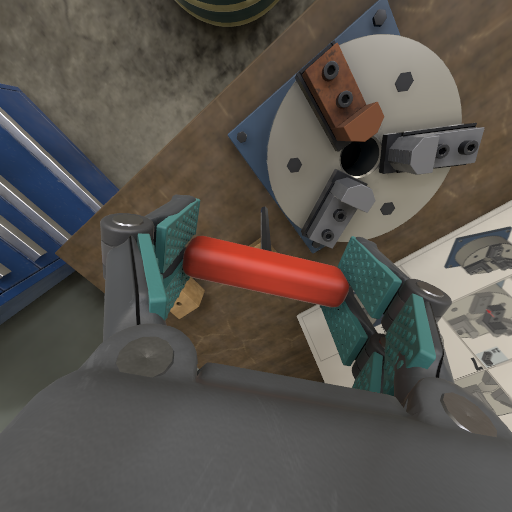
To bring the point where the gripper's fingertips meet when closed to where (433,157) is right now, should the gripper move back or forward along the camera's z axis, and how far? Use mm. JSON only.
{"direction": "forward", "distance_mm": 87}

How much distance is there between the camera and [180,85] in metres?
0.972

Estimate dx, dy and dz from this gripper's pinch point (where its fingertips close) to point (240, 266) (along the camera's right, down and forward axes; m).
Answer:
(-0.013, -0.001, -0.018)

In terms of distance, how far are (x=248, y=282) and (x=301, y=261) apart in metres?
0.031

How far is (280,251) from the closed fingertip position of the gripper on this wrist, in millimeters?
293

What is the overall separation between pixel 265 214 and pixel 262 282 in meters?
0.104

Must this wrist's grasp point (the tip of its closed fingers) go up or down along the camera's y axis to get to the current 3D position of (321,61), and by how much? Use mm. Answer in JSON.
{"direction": "up", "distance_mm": 175}

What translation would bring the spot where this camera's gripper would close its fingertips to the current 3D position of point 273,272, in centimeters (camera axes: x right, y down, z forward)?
(0.3, 0.2, -1.7)

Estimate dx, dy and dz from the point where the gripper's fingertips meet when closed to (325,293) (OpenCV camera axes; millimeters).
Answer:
(28, 13, -13)

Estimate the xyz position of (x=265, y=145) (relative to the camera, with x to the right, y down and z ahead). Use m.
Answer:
(0.013, -0.155, 0.331)

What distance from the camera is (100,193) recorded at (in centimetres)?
104.5

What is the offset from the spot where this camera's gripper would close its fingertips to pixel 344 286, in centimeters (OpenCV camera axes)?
(3.8, 0.9, -1.3)

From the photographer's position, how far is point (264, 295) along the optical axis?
46.3 centimetres

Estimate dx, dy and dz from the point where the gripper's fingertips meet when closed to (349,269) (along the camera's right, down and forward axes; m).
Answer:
(0.044, 0.001, -0.004)

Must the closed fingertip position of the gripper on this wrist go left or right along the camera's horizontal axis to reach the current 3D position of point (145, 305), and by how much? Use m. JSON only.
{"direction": "left", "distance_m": 0.030}

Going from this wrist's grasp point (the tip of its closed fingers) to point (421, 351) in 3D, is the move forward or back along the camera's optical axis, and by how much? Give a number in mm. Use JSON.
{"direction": "back", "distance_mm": 72}

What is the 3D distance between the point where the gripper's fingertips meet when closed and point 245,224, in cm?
27.6

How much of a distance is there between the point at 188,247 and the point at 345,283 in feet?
0.257

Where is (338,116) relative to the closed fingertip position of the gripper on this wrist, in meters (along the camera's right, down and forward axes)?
(0.072, -0.138, 0.095)

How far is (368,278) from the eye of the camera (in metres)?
0.107
